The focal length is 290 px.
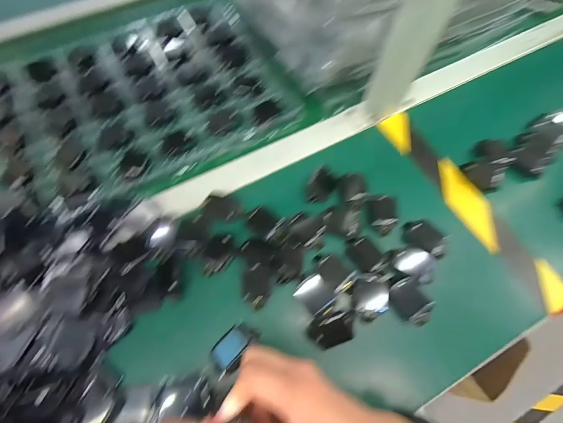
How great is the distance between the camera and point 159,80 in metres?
0.433

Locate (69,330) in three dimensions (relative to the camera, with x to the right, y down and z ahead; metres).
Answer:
(-0.210, 0.118, 0.278)

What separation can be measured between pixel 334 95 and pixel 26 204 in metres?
0.431

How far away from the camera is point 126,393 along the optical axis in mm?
282

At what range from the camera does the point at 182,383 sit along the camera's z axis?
0.275 metres

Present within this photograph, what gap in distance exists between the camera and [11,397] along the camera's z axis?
245 millimetres

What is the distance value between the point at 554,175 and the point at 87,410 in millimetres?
957

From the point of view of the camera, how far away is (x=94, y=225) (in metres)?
0.323

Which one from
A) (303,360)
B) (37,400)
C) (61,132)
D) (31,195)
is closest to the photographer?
(303,360)

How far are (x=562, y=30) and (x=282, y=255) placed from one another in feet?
2.030

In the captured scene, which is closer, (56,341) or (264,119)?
(56,341)

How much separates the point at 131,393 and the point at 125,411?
1.5 cm

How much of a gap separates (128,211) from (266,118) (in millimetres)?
224

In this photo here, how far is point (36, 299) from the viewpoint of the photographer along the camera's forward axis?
276 mm

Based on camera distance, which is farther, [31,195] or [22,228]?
[31,195]

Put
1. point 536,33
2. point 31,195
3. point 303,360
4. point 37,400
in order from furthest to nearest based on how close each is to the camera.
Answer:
point 536,33, point 31,195, point 37,400, point 303,360

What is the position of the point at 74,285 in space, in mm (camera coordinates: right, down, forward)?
(-214, 76, 288)

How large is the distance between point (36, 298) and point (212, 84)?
34.8 centimetres

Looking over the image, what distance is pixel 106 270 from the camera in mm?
303

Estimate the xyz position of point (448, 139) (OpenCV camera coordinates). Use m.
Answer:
(0.424, -0.183, 0.749)

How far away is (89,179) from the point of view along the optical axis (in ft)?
1.185

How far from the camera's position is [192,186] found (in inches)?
14.81

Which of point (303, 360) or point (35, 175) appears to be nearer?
point (303, 360)
